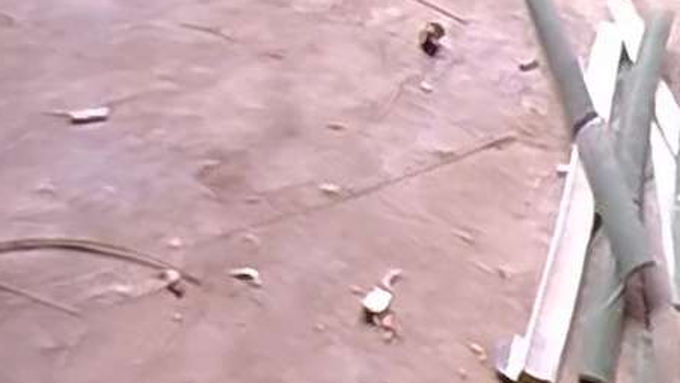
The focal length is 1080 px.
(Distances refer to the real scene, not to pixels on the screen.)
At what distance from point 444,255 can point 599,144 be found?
24.8 centimetres

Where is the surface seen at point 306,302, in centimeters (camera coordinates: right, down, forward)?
(-3.2, 10.7, 105.3)

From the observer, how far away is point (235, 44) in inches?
52.10

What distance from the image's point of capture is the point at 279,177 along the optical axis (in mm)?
1180

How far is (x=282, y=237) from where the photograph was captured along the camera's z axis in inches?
44.16

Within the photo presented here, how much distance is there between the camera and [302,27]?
138.5cm

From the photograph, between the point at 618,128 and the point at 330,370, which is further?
the point at 618,128

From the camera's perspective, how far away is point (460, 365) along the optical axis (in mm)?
1011

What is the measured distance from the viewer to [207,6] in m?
1.402

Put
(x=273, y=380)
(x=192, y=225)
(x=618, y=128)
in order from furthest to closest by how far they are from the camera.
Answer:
(x=618, y=128) > (x=192, y=225) > (x=273, y=380)

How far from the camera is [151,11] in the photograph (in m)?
1.405

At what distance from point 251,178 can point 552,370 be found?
0.389 m

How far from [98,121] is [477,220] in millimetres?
432

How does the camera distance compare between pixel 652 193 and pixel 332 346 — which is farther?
pixel 652 193

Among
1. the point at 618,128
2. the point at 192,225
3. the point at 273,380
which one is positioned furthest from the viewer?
the point at 618,128

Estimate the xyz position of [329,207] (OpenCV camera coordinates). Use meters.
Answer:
(-0.011, 0.017, 1.155)

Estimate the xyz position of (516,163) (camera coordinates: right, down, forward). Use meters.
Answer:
(0.200, -0.032, 1.223)

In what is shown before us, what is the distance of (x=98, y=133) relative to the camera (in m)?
1.193

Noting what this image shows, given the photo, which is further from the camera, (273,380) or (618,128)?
(618,128)

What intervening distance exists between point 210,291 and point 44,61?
1.319ft

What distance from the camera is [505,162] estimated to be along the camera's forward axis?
4.018 feet

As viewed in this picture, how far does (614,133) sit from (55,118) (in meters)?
0.634

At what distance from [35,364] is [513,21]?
2.592 ft
